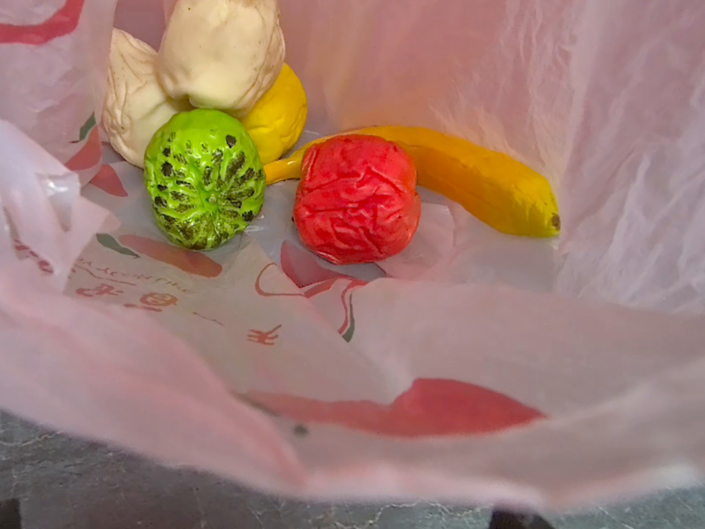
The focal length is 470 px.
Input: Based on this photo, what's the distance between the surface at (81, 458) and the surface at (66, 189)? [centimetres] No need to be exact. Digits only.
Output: 14
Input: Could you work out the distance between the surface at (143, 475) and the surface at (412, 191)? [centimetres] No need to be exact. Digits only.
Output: 18
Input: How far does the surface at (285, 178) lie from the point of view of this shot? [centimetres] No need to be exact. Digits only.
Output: 33
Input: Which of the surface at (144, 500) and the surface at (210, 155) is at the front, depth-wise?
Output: surface at (144, 500)
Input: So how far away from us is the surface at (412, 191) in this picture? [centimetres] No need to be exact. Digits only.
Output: 26
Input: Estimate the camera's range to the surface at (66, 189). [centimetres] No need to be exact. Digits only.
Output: 8
